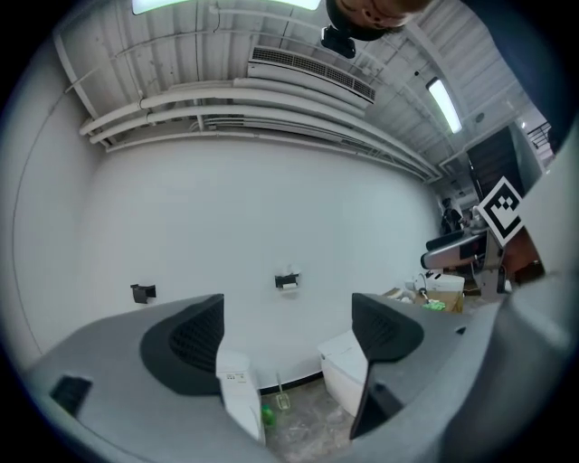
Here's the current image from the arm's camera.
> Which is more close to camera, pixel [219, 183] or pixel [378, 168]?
pixel [219, 183]
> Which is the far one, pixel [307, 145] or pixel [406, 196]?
pixel [406, 196]
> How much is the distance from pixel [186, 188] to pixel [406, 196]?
roughly 3050mm
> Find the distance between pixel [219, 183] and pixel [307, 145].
roughly 1084mm
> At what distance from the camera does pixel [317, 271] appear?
roughly 1104mm
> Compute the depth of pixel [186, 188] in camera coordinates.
roughly 944mm
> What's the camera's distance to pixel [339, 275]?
roughly 1154mm
